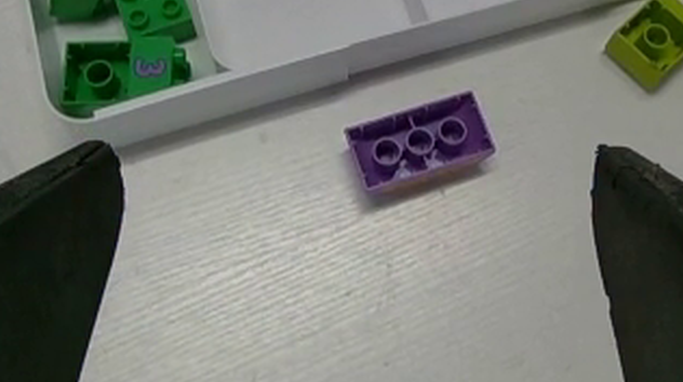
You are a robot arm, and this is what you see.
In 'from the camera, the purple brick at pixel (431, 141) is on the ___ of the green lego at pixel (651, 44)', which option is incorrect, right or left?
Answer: Right.
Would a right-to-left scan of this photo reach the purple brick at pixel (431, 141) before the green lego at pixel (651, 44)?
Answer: No.
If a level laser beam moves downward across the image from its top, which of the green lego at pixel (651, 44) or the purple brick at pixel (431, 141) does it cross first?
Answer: The green lego.
